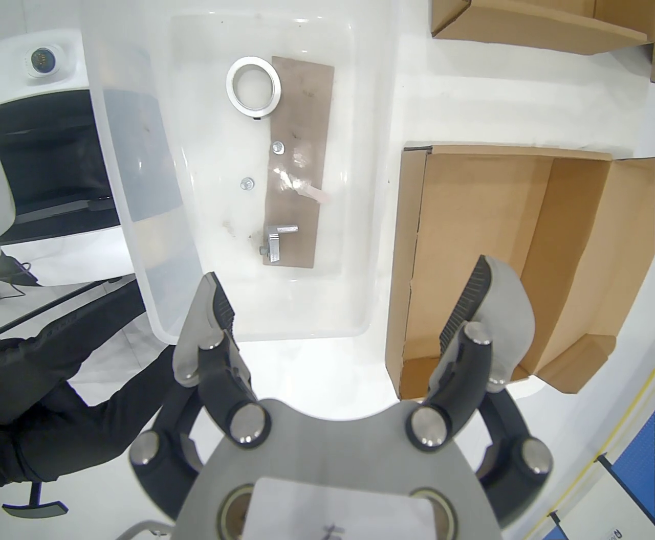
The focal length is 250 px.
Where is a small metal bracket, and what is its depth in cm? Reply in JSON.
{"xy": [276, 241], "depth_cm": 28.7}
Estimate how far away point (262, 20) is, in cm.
20.8
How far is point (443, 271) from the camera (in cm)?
33.8
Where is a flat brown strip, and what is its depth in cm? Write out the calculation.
Pixel: (299, 127)
Endpoints: (286, 266), (303, 61)
Span in the image = sqrt((303 - 286)^2 + (266 - 61)^2) = 206 px
Real span ≈ 21.5 cm
Distance from the camera = focal length * real span / span in the image = 250 * 21.5 / 206 = 26.1 cm
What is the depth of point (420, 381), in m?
0.35
